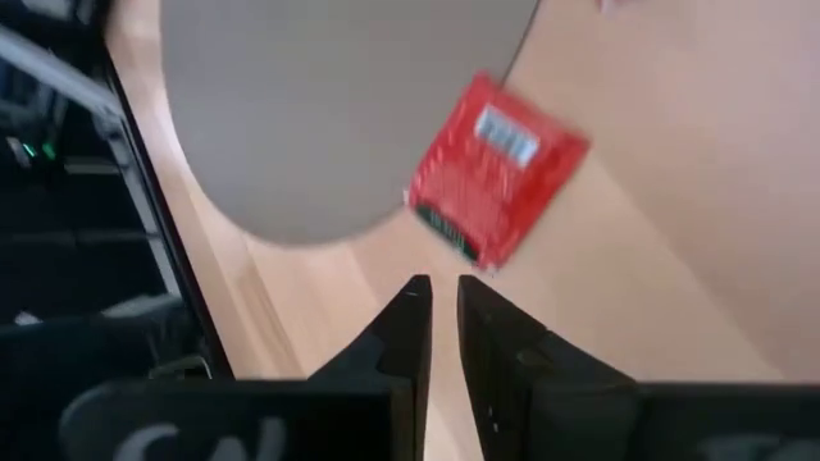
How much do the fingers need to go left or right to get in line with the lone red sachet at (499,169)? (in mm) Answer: right: 31 mm
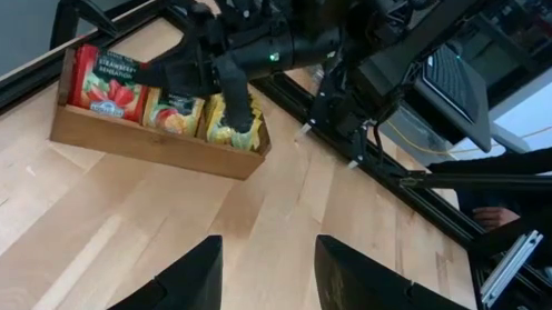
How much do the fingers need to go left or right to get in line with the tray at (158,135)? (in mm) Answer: left: 84 mm
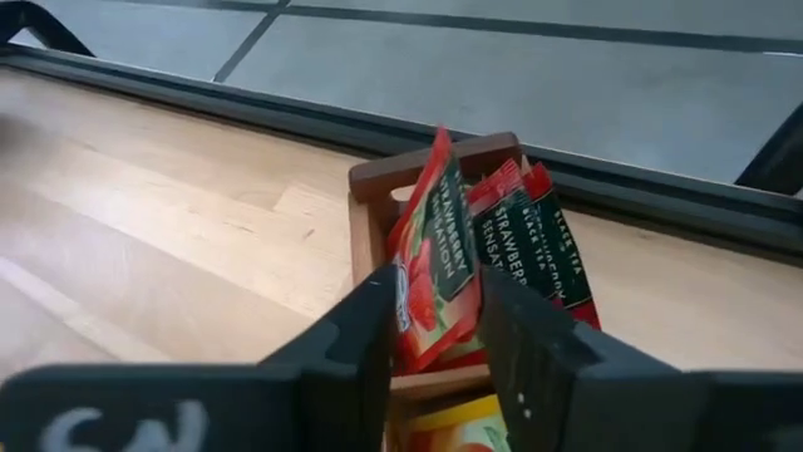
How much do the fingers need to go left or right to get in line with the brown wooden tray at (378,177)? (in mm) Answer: left: 19 mm
